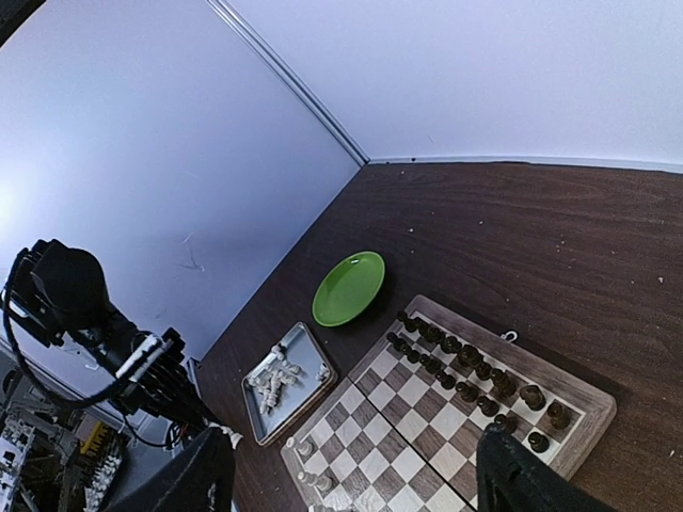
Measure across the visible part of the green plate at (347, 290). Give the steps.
Real size ≈ 14.9 cm
Opposite edges: (316, 321), (380, 257)
Apparent size = √((380 - 316)² + (321 - 257)²) = 91 px
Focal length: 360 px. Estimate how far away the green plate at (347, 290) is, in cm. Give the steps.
Depth = focal length · real size / apparent size = 360 · 14.9 / 91 = 58.9 cm
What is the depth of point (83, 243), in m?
0.70
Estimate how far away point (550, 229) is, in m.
0.41
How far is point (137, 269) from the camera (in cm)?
78.2
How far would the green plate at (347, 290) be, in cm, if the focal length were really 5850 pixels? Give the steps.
Depth = focal length · real size / apparent size = 5850 · 14.9 / 91 = 957.9 cm
